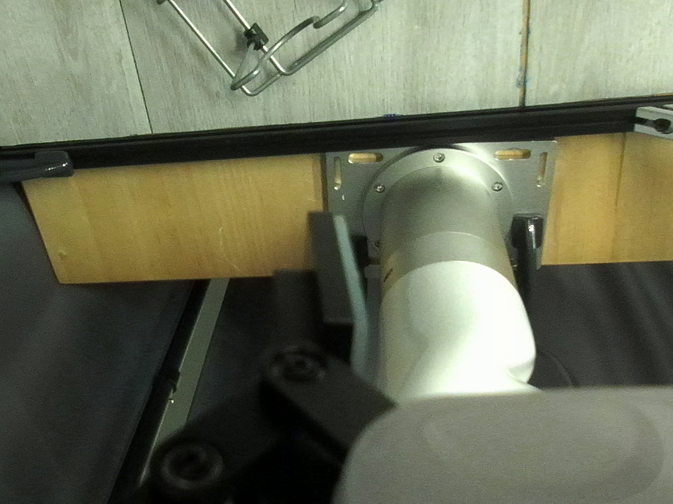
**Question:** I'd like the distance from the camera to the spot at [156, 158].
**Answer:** That's 58.5 cm.

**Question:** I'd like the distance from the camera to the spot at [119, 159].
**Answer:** That's 58.7 cm.

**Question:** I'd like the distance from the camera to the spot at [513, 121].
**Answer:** That's 55.7 cm.

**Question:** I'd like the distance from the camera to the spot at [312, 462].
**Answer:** That's 10.2 cm.

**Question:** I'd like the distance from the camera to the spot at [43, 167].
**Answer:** That's 58.1 cm.

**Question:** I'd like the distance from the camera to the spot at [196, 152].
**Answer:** That's 58.1 cm.

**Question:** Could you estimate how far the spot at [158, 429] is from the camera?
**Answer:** It's roughly 77.3 cm from the lens.

